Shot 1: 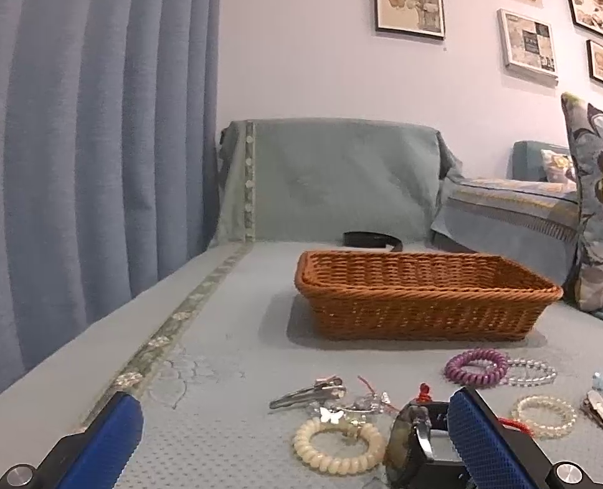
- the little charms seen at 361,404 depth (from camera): 260 mm
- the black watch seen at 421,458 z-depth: 161 mm
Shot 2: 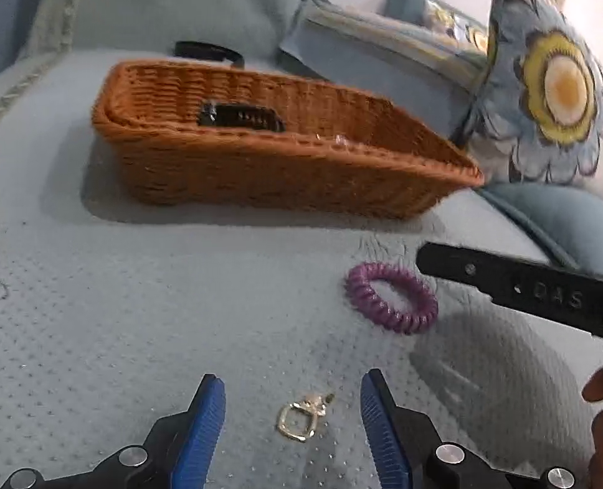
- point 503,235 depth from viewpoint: 401 mm
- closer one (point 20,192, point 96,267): Point 96,267
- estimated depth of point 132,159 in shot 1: 775 mm
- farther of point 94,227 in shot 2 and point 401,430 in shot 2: Point 94,227 in shot 2
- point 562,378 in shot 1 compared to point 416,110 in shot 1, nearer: Point 562,378 in shot 1
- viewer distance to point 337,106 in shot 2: 395 mm
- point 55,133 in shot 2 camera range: 294 mm
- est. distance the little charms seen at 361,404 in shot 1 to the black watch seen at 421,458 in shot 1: 101 mm
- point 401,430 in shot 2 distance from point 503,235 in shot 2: 385 mm
